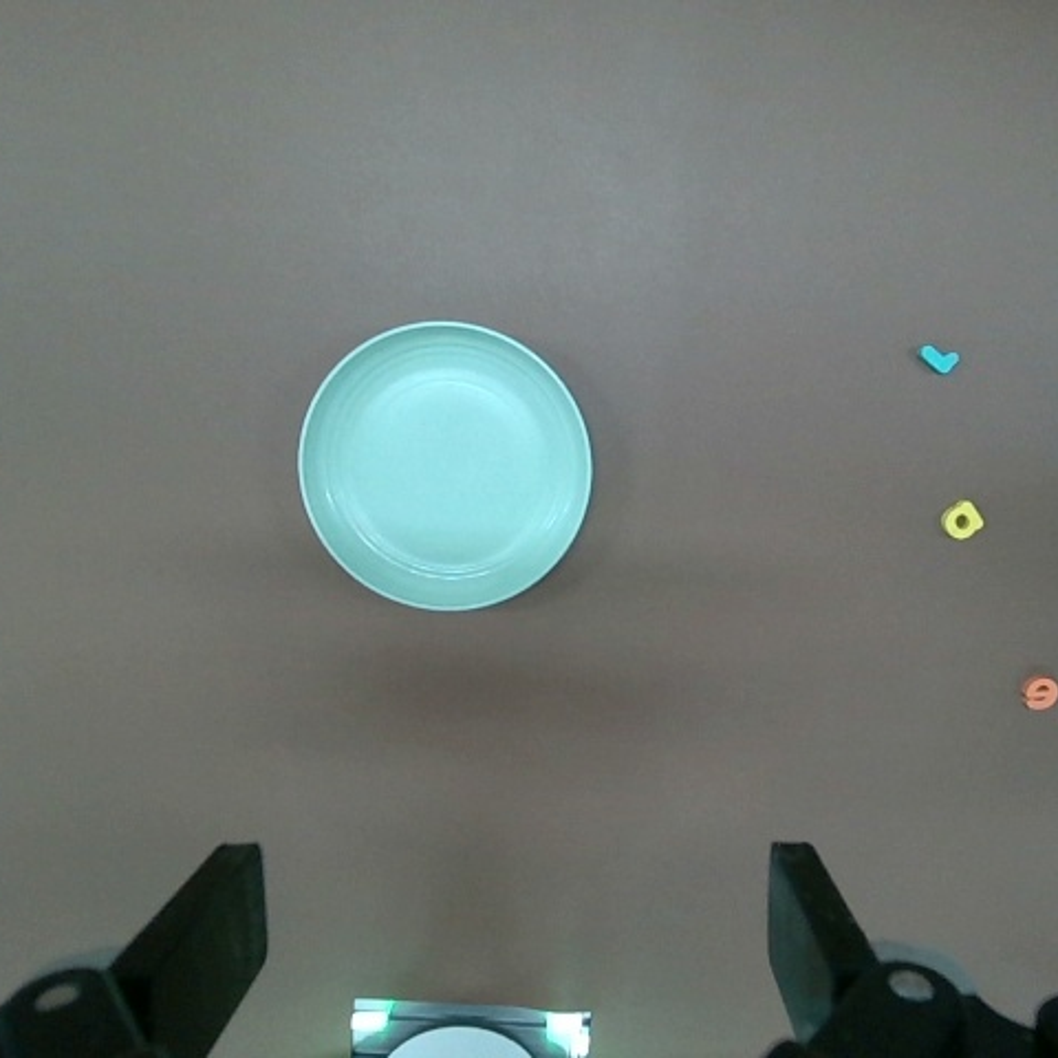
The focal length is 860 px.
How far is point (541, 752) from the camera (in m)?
0.656
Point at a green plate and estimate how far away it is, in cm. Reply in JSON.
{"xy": [446, 468], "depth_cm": 60.1}
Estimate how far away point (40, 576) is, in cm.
61.0
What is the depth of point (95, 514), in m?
0.602
